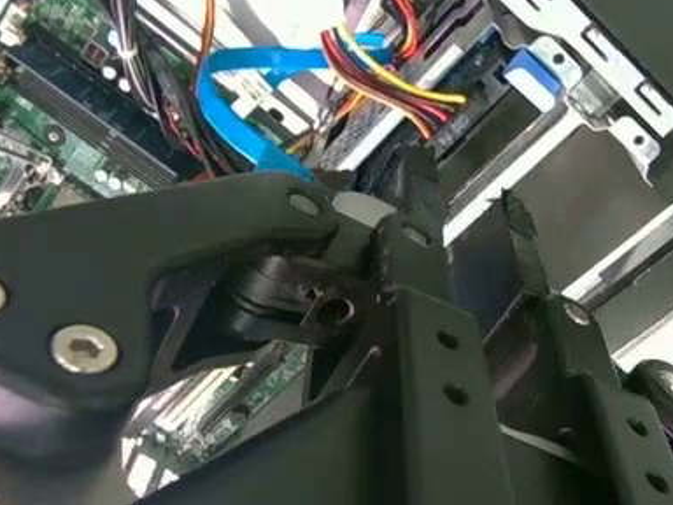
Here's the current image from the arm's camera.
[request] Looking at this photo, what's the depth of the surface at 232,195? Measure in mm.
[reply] 104 millimetres
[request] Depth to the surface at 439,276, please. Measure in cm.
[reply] 10.9 centimetres
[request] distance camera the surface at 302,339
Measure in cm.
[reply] 11.2 centimetres
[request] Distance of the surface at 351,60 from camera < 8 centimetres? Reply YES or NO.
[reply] NO
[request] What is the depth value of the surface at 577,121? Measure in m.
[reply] 0.203 metres
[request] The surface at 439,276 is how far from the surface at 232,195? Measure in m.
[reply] 0.034 metres
